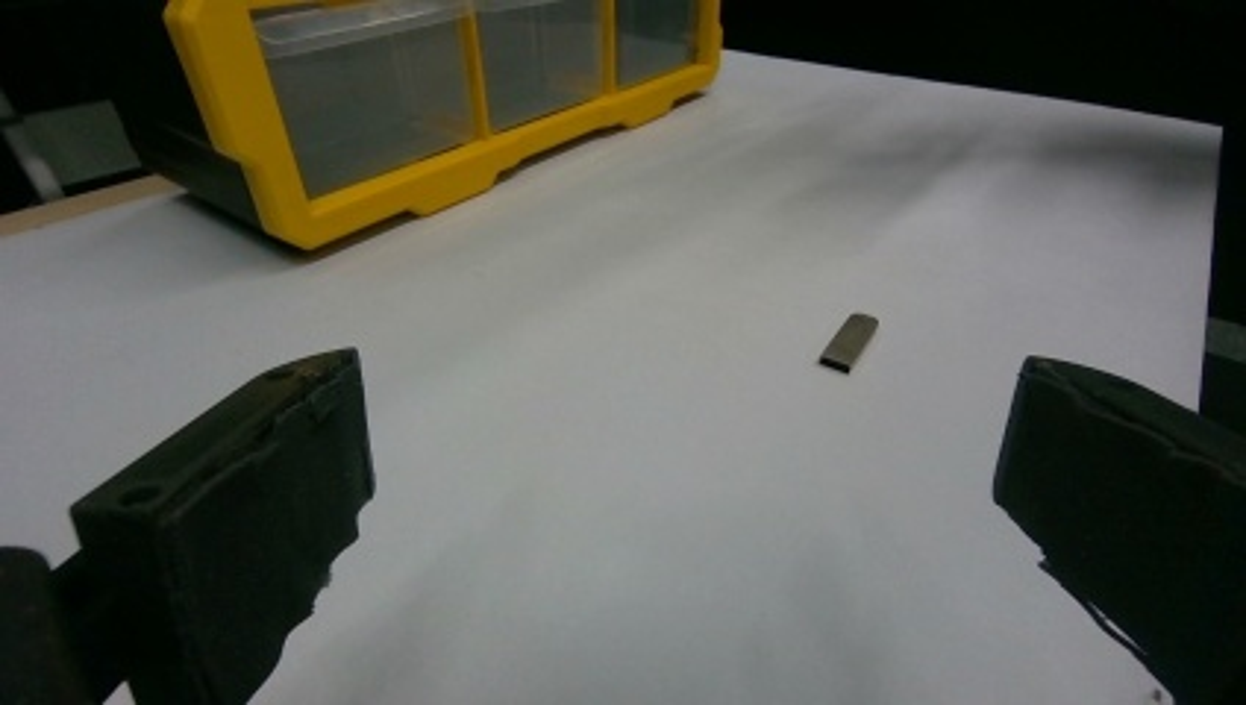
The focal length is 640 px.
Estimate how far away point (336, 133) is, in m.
0.305
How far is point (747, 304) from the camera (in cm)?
28.0
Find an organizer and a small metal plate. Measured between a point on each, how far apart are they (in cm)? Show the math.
Organizer: at (330, 113), depth ≈ 29.9 cm
Small metal plate: at (850, 342), depth ≈ 25.2 cm
Gap across the image ≈ 25.2 cm
Depth gap = 29.9 - 25.2 = 4.7 cm
Straight-line distance = sqrt(gap across the image^2 + depth gap^2) = sqrt(25.2^2 + 4.7^2) = 25.6 cm
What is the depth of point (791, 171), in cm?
40.4
